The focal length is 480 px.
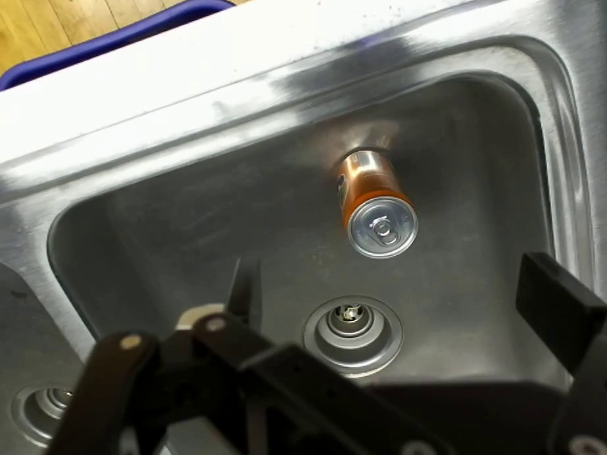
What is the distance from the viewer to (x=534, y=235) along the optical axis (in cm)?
37.4

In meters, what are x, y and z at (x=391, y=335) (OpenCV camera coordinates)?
(0.103, 0.126, 0.565)

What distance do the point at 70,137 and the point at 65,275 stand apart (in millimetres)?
115

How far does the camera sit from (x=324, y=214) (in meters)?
0.477

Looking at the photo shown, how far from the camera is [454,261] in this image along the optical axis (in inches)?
19.85

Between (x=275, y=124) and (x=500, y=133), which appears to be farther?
(x=500, y=133)

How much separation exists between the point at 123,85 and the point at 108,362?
23.4cm

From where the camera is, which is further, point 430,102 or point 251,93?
point 430,102

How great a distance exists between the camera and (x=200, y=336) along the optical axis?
110 millimetres

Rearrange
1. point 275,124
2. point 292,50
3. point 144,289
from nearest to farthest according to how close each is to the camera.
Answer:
point 292,50 → point 275,124 → point 144,289

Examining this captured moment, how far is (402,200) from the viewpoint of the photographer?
1.171 feet

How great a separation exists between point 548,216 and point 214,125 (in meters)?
0.243

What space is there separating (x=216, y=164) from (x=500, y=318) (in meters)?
0.339

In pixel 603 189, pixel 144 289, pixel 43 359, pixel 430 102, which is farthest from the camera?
pixel 43 359

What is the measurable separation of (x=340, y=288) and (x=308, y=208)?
0.104 meters

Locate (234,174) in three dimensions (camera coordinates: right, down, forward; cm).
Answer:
(-6.5, -5.0, 45.2)

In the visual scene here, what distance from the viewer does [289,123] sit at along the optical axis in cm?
30.6

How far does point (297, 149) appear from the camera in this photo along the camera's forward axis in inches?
17.41

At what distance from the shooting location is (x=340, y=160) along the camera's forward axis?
449mm

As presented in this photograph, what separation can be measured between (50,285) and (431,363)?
415 millimetres

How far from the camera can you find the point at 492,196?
0.437 metres

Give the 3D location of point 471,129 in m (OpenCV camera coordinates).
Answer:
(0.147, -0.086, 0.420)

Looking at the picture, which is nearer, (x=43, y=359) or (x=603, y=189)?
(x=603, y=189)
